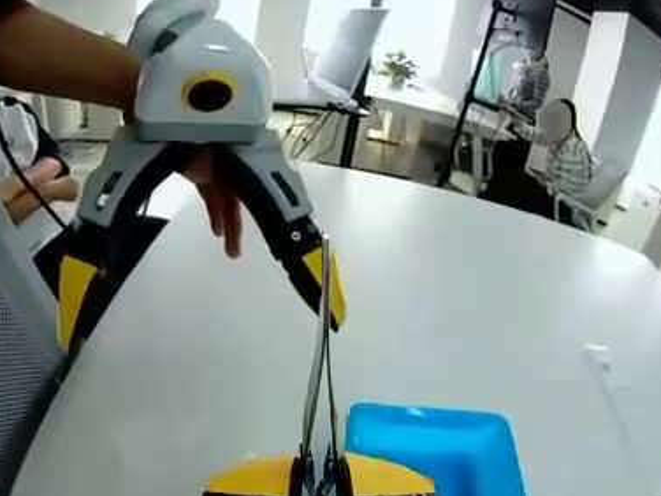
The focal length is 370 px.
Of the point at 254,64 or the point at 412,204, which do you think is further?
the point at 412,204

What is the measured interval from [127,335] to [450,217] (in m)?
0.558

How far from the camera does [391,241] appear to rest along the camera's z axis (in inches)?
20.94

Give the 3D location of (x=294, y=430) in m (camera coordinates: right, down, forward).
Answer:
(-0.027, 0.136, 0.254)

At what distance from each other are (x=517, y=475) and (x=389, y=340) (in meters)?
0.190

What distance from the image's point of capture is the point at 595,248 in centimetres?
72.8

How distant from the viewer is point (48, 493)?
15.5 centimetres

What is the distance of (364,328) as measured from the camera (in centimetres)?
36.7

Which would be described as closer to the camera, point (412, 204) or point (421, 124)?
point (412, 204)

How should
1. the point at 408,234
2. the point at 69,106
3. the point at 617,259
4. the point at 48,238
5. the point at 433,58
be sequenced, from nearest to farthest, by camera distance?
the point at 408,234 < the point at 48,238 < the point at 617,259 < the point at 69,106 < the point at 433,58

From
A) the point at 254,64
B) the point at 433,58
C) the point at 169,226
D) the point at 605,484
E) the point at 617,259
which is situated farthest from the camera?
the point at 433,58

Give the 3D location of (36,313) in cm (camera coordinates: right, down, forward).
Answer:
(-24.6, 4.7, 23.6)

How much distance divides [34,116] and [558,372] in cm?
122.9

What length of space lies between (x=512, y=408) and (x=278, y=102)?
2.353 feet

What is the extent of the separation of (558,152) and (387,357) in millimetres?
2123

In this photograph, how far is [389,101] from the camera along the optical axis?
7.139 ft

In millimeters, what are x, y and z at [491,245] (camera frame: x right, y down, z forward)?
(274, -9, 593)

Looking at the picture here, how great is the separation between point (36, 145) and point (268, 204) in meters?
0.889

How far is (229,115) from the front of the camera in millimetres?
185

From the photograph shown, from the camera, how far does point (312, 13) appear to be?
336.9cm

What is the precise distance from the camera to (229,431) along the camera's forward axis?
0.791 ft

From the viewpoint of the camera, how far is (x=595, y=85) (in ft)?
9.935

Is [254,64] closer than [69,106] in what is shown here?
Yes
